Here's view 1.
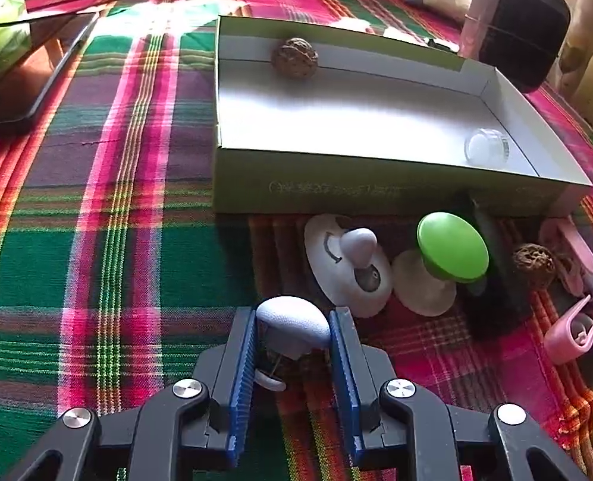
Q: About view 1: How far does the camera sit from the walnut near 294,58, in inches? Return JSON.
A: {"estimate_in": 8.3}
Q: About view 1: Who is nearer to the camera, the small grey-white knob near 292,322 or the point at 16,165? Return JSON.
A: {"estimate": "small grey-white knob near 292,322"}
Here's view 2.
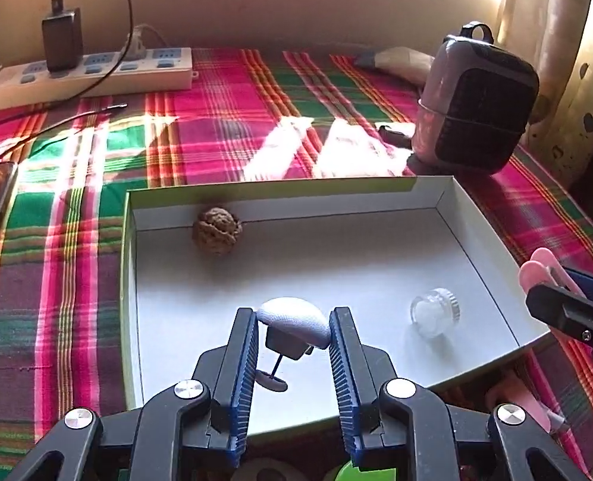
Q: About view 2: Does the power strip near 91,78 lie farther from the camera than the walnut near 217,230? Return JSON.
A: {"estimate": true}
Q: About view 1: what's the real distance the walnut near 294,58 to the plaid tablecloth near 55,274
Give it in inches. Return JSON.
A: {"estimate_in": 7.2}
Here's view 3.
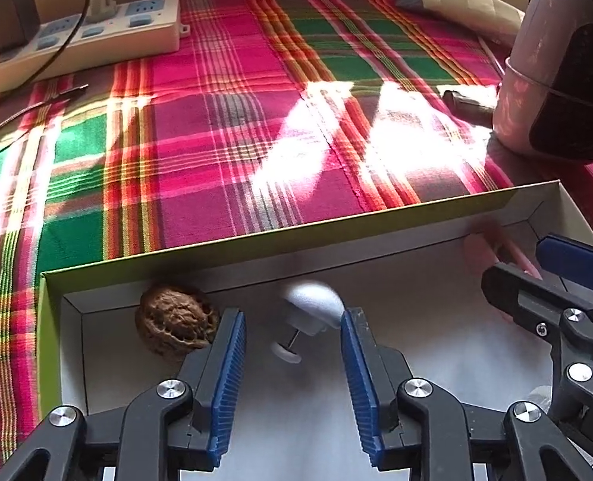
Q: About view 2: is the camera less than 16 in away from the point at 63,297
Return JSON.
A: {"estimate": true}
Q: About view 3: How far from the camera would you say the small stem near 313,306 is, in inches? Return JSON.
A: {"estimate_in": 4.8}
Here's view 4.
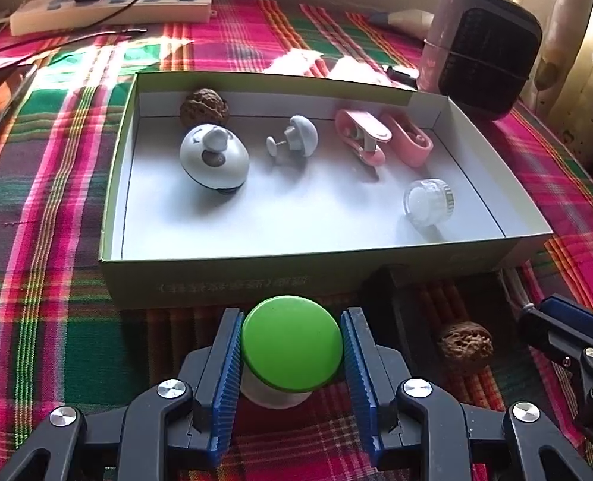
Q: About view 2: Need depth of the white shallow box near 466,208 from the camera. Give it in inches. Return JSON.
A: {"estimate_in": 10.2}
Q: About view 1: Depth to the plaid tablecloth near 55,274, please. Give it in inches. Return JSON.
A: {"estimate_in": 4.8}
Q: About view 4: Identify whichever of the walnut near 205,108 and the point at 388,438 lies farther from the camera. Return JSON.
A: {"estimate": "walnut near 205,108"}
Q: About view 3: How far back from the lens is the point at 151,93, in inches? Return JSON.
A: {"estimate_in": 8.5}
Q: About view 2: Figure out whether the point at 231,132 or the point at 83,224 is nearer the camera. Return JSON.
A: {"estimate": "point at 83,224"}
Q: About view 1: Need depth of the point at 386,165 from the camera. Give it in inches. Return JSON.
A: {"estimate_in": 5.6}
